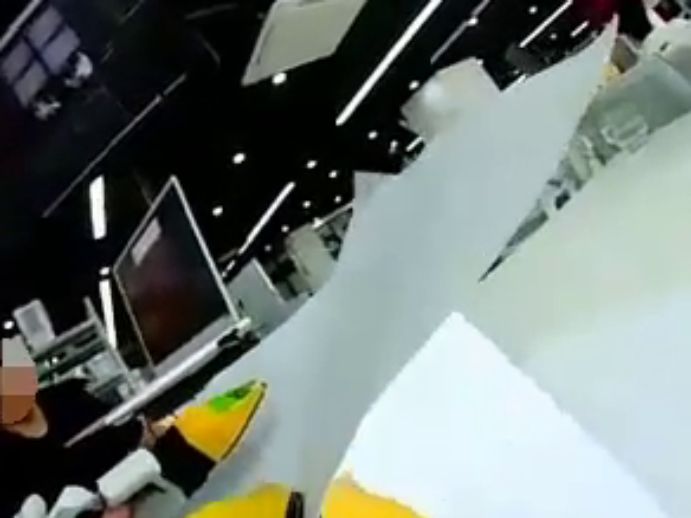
The camera's distance to the surface at (173, 358) comes out to 822mm.
The camera is separated from the surface at (62, 10) by 685mm.
Relative to the camera, the surface at (296, 263) sits at a depth of 5421mm.
The z-distance from the camera to the surface at (296, 8) is 3010mm.
Looking at the surface at (192, 296) and the surface at (46, 322), what sits nearer the lens is the surface at (192, 296).
Straight-line distance, the surface at (46, 322) to the surface at (296, 8): 3449mm.
Along the camera's viewing axis, the surface at (654, 488) is 138mm out.
